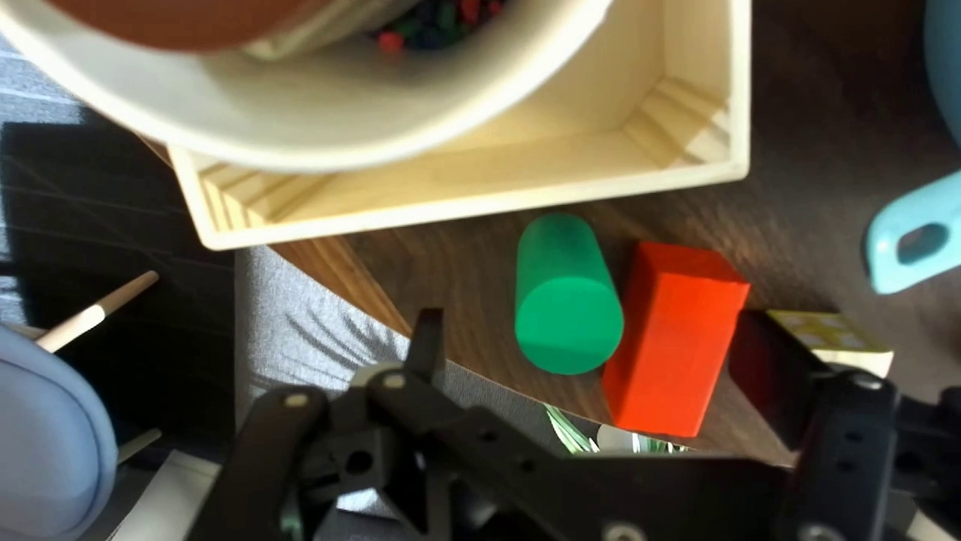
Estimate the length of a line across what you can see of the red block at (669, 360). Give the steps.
True size ≈ 6.5 cm
Edge pixels: (654, 434), (694, 247)
Size in the image = √((694 - 654)² + (434 - 247)²) = 191 px
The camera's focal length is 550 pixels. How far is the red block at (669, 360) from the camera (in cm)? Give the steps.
Distance = focal length · true size / size in the image = 550 · 6.5 / 191 = 18.7 cm
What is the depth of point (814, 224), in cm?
19.0
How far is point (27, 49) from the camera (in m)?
0.067
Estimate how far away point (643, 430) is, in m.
0.188
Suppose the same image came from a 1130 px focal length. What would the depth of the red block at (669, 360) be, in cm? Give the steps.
Distance = focal length · true size / size in the image = 1130 · 6.5 / 191 = 38.5 cm
